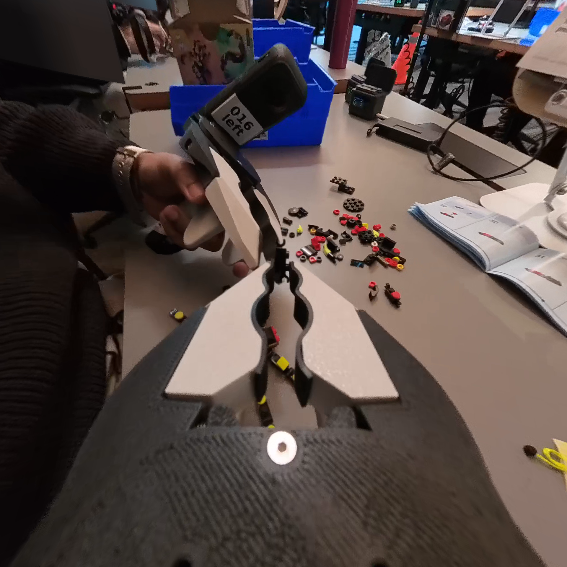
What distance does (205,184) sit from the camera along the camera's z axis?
161 millimetres

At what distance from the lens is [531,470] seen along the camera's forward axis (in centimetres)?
17.4

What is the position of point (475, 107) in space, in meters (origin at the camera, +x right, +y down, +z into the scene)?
(1.446, -1.332, 1.796)

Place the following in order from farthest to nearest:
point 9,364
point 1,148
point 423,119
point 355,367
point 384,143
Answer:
point 423,119, point 384,143, point 1,148, point 9,364, point 355,367

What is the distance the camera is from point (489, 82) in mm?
1573

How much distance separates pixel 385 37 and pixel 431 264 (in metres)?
3.772

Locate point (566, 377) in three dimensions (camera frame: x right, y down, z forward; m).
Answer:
(0.257, 0.085, 0.215)

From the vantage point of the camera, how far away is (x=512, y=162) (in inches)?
18.52

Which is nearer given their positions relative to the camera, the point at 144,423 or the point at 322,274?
the point at 144,423

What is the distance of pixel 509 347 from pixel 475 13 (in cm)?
233.9

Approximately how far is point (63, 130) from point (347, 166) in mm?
404

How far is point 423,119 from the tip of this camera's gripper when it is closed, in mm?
706

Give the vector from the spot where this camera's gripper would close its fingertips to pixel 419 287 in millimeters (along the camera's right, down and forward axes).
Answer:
(157, 19, 123)

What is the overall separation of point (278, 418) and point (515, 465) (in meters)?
0.177

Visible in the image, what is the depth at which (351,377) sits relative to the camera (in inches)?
2.70

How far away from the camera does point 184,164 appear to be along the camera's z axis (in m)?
0.193

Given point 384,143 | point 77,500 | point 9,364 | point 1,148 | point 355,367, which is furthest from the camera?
point 384,143

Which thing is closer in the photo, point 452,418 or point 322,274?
point 452,418

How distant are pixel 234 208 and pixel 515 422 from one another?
0.901 feet

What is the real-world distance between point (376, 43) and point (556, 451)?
389.6 centimetres

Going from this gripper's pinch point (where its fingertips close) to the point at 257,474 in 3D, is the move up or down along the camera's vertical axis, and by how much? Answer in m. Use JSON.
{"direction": "down", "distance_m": 0.051}

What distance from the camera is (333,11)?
3.902ft

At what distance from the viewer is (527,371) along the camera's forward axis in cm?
21.8

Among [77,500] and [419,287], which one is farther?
[419,287]

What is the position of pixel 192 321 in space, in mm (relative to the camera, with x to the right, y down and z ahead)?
(-33, 14, 88)

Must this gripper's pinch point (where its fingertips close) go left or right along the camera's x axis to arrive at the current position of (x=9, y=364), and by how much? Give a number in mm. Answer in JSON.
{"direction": "left", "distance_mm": 174}

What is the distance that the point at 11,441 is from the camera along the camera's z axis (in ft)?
0.455
